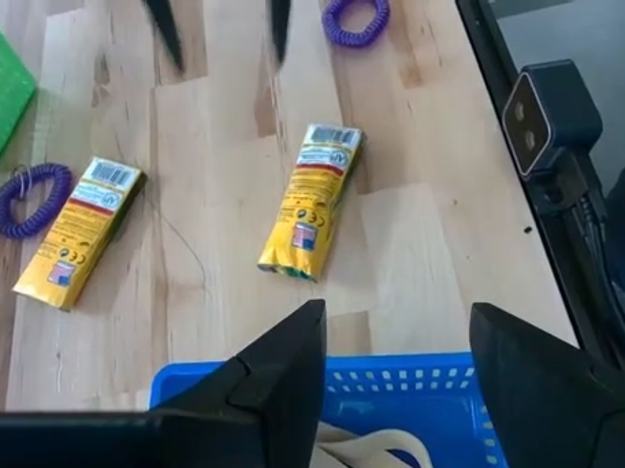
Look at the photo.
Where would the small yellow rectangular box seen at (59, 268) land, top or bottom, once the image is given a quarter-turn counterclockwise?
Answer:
Bottom
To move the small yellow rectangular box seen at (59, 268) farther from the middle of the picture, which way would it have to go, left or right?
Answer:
Left
